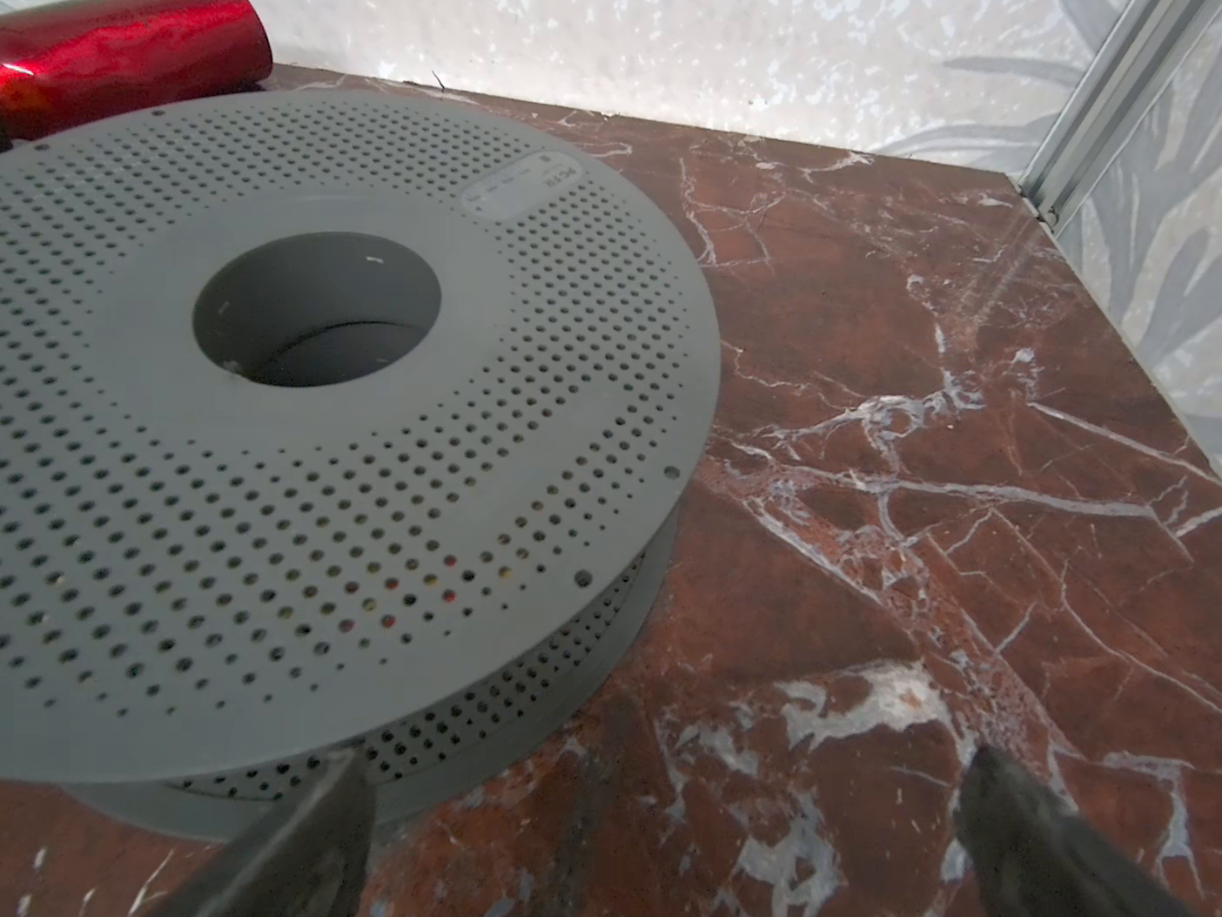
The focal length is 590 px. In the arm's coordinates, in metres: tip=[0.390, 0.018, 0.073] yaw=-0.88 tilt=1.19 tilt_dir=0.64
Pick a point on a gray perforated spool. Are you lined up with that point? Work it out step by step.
Gray perforated spool: pixel (118, 499)
Where the gripper would land if lowered vertically: (622, 845)
Error right in the picture ≈ -0.100 m
Error up in the picture ≈ 0.040 m
Picture right, in the arm's axes = (cos(yaw), sin(yaw)) = (cos(-0.88), sin(-0.88)) = (0.637, -0.771)
Picture up, in the arm's axes = (-sin(yaw), cos(yaw)) = (0.771, 0.637)
Move = error right × picture right + error up × picture up = -0.100 × (0.637, -0.771) + 0.040 × (0.771, 0.637) = (-0.033, 0.103) m
Target = tip + move = (0.390, 0.018) + (-0.033, 0.103) = (0.357, 0.121) m
Length of the move = √((-0.033)² + 0.103²) = 0.108 m
Lined up (within 0.02 m)? 0.108 ≥ 0.02, so no
